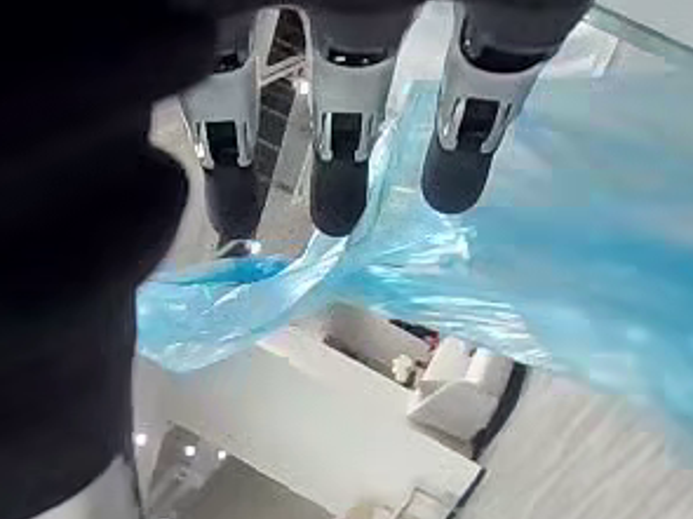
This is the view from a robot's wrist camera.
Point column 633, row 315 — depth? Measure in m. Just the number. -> 0.146
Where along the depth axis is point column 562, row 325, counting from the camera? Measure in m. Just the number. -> 0.147
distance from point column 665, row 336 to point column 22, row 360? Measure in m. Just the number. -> 0.127
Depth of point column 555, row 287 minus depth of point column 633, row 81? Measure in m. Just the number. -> -0.045
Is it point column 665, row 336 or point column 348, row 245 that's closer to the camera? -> point column 665, row 336
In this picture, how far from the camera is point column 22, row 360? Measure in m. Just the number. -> 0.054
